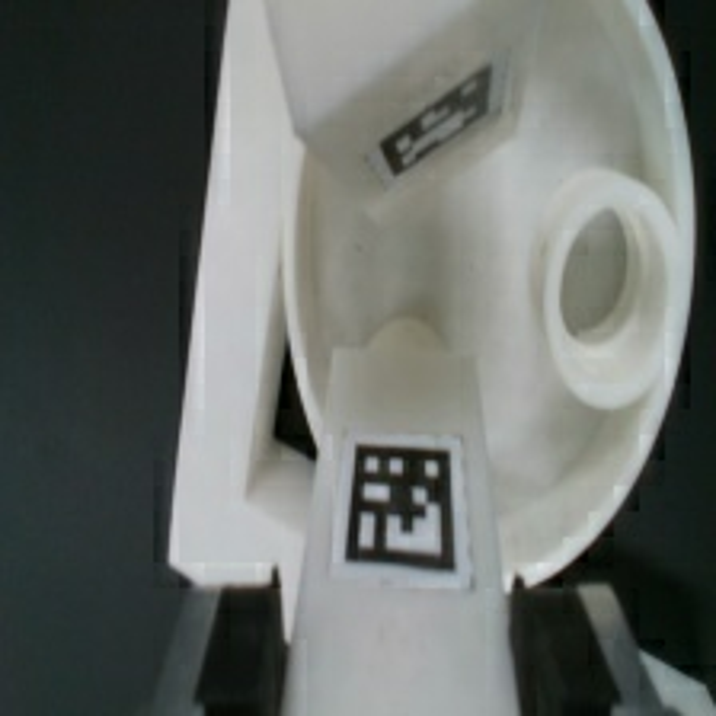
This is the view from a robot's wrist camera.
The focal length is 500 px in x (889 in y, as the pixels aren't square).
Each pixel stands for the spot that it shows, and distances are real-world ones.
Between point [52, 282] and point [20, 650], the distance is 3.5 inches.
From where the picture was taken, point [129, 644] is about 7.6 inches away.
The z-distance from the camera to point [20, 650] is 7.8 inches.
